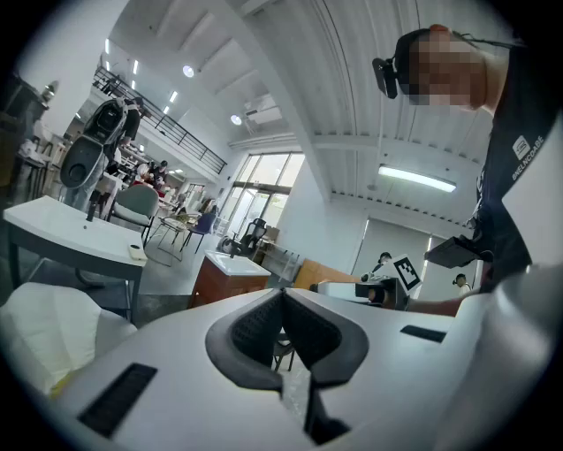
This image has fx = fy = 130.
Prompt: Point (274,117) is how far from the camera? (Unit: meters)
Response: ~3.97 m

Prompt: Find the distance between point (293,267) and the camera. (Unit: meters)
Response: ~3.32 m

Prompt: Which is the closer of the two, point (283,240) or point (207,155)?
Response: point (283,240)

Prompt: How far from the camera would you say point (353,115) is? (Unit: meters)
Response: ~1.34 m

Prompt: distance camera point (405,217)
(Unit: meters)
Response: ~2.51 m

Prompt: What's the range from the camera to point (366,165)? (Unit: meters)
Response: ~2.06 m

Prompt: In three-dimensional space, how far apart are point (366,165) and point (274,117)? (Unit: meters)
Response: ~3.84 m

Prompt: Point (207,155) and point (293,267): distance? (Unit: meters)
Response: ~5.74 m

